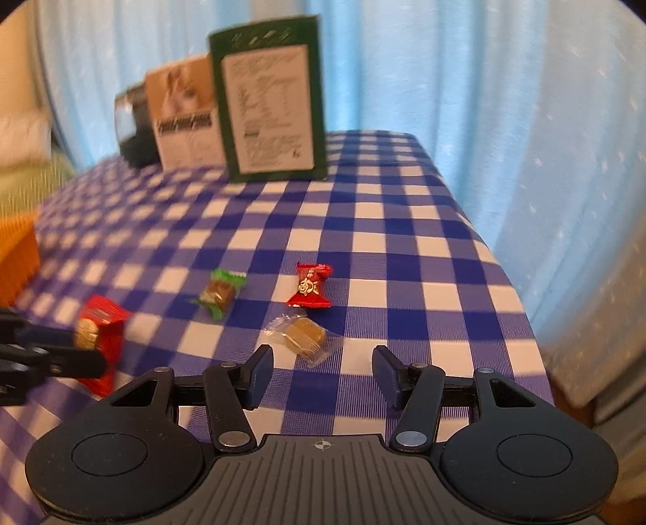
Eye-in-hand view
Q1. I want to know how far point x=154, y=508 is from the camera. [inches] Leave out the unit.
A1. 1.3

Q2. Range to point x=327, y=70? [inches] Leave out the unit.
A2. 21.4

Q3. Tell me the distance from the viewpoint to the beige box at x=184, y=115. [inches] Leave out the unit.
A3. 15.0

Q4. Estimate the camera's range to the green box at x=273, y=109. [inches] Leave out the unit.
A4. 11.8

